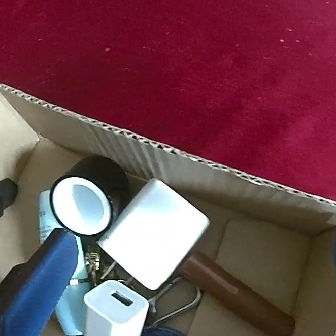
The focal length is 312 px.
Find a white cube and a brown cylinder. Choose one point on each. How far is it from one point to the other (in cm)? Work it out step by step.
White cube: pixel (156, 240), depth ~ 15.6 cm
Brown cylinder: pixel (239, 296), depth ~ 15.2 cm
Gap across the image ~ 5.4 cm
Depth gap = 15.6 - 15.2 = 0.4 cm
Straight-line distance = sqrt(gap across the image**2 + depth gap**2) = sqrt(5.4**2 + 0.4**2) = 5.4 cm
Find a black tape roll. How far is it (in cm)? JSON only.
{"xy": [90, 194], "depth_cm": 14.8}
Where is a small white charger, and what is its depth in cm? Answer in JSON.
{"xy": [115, 316], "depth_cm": 12.9}
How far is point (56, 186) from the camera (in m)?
0.145
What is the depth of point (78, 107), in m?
0.215
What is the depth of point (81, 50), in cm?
23.6
